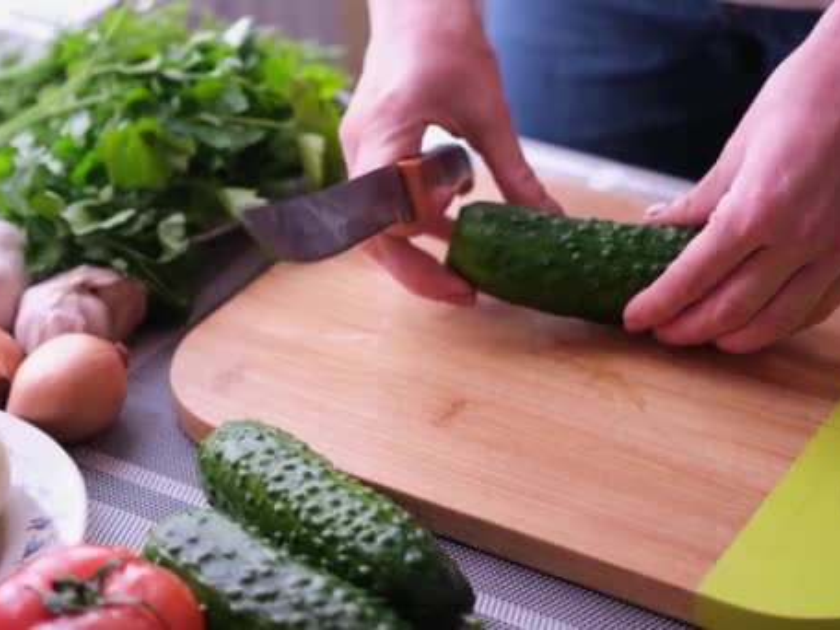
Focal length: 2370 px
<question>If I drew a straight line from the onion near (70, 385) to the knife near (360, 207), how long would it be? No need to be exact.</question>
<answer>13 centimetres</answer>
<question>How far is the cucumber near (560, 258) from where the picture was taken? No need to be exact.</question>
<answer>93 centimetres</answer>
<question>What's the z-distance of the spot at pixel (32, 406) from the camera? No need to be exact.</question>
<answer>87 centimetres</answer>
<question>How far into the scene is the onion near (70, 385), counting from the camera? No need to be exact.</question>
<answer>87 centimetres</answer>
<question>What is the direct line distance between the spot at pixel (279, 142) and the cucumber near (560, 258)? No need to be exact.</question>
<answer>16 centimetres</answer>
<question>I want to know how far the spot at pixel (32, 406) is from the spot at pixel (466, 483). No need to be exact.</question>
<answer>16 centimetres</answer>
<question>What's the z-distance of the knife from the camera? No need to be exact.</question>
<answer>92 centimetres</answer>
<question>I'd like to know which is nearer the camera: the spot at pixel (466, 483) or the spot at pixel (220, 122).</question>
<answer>the spot at pixel (466, 483)</answer>
